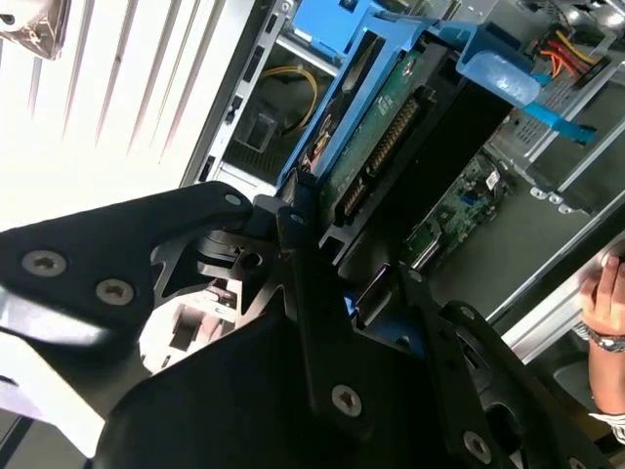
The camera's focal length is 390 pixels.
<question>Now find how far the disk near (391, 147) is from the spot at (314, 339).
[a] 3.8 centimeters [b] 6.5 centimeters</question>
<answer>[b]</answer>
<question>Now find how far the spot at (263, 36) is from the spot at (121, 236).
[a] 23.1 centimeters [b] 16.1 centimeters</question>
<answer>[a]</answer>
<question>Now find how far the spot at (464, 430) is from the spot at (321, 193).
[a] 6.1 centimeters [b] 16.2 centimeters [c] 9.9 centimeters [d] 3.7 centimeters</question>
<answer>[c]</answer>
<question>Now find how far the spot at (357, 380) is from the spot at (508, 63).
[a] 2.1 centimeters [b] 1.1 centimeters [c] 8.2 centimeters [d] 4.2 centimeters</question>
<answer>[c]</answer>
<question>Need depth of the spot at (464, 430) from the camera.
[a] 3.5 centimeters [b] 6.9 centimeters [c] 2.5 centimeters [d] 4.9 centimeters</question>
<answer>[b]</answer>
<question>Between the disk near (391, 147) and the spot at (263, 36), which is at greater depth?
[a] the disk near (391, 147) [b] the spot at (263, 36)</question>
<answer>[b]</answer>
